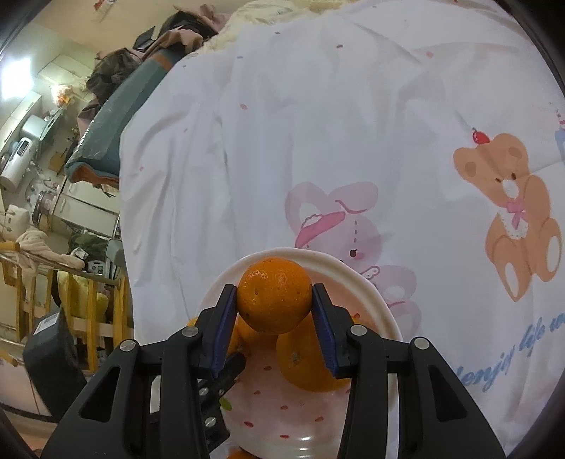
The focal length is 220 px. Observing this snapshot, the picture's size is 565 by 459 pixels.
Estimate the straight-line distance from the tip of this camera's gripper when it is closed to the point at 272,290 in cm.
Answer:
3.0

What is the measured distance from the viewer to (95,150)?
277 mm

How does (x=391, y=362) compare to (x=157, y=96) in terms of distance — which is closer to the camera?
(x=391, y=362)

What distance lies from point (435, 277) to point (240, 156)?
0.707 ft

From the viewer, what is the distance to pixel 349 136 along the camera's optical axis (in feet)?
0.603

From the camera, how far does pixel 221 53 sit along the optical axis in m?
0.382

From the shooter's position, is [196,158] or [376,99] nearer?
[376,99]

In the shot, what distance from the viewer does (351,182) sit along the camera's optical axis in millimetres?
174

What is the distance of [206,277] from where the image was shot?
0.228m

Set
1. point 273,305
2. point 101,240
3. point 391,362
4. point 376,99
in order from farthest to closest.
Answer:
point 101,240 > point 376,99 > point 273,305 > point 391,362

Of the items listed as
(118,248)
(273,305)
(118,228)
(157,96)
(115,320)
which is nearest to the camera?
(273,305)

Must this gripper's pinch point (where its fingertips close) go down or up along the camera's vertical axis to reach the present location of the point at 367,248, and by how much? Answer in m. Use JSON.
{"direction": "up", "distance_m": 0.026}

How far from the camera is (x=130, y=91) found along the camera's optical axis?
35.1cm

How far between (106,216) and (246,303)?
2.549 m

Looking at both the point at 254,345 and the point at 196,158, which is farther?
the point at 196,158

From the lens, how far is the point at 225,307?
3.77 inches

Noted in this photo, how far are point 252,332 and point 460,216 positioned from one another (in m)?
0.182

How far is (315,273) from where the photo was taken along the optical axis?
15.9cm

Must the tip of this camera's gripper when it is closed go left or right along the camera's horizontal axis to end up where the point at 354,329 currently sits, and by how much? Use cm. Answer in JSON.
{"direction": "right", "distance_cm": 3.1}

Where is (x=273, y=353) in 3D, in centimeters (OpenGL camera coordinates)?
(0.0, -10.6, -17.6)

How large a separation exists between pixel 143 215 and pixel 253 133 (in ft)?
0.732

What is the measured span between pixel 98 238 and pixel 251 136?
2.281 meters

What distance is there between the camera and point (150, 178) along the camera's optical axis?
1.050ft

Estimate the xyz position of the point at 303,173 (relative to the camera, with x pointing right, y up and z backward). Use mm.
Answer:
(28, 60, -205)

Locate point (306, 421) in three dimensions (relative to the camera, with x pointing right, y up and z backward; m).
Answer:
(0.029, -0.163, -0.137)

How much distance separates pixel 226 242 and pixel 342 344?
0.580 feet

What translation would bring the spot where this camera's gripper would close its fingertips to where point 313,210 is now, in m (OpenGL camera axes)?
(0.034, 0.058, -0.060)
